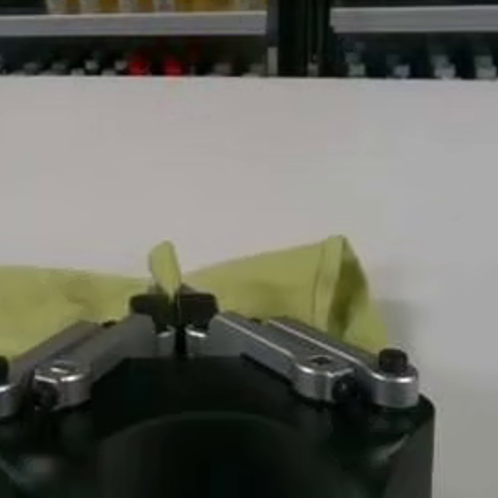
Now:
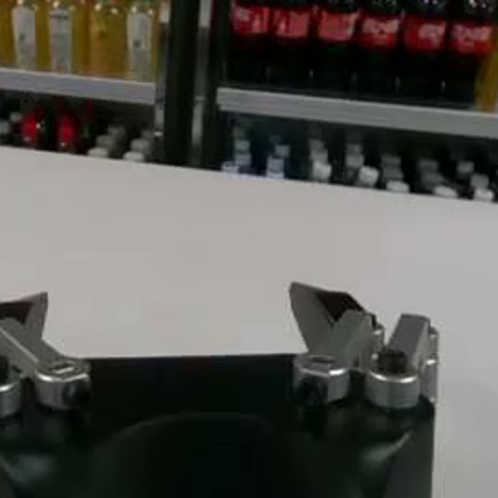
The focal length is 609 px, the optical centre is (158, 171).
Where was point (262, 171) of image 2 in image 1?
hidden
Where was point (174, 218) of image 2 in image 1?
[322, 126]
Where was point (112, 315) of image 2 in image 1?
[279, 220]
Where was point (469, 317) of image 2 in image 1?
out of view
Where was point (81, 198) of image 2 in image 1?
[220, 116]
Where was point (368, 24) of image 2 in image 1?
out of view
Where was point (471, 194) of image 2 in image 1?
out of view
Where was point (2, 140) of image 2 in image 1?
hidden
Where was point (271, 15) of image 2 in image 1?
out of view
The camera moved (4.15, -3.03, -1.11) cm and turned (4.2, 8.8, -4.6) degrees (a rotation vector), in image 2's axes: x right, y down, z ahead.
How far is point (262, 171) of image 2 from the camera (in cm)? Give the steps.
In image 1: hidden, so can't triangulate
Depth by eye ≈ 118.5 cm
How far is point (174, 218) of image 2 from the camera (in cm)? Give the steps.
In image 1: (322, 126)
Lens distortion: small
Without the rotation = (322, 126) rotated by (-4.2, -8.8, 4.6) degrees = (226, 181)
Disparity in x = 226 - 174 = 52 px
Pixels from centre = 226 - 158 = 68 px
Depth = (focal length * move right - pixels from centre * move ahead) / disparity = (609 * 4.15 - 68 * (-1.11)) / 52 = (2527.35 - (-75.48)) / 52 = 2602.83 / 52 = 50.1 cm
